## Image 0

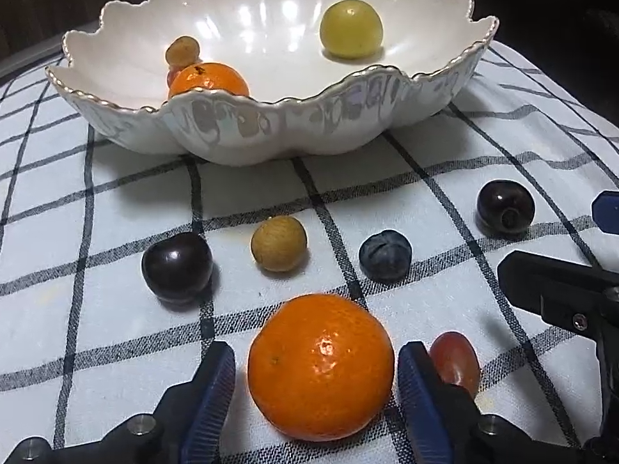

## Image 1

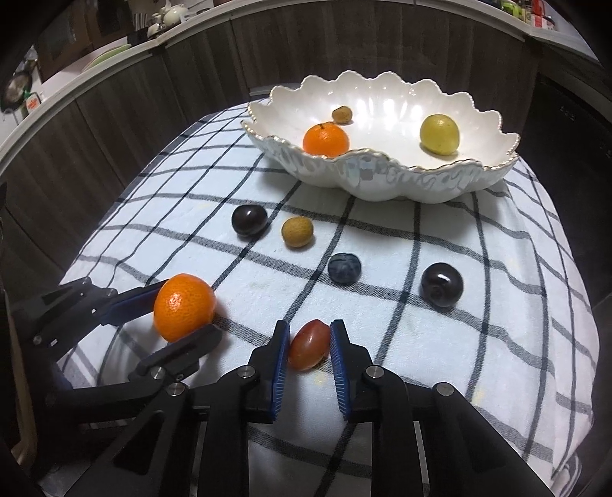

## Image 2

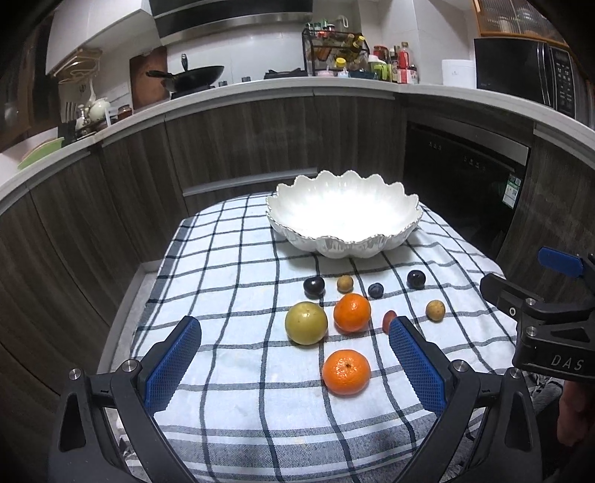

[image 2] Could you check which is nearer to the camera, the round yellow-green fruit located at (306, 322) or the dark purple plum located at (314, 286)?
round yellow-green fruit

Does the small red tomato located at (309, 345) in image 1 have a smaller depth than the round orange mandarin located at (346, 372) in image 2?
yes

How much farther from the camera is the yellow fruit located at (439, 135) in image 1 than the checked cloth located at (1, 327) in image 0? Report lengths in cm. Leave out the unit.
5.2

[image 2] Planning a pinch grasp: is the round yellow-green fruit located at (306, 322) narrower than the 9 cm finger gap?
yes

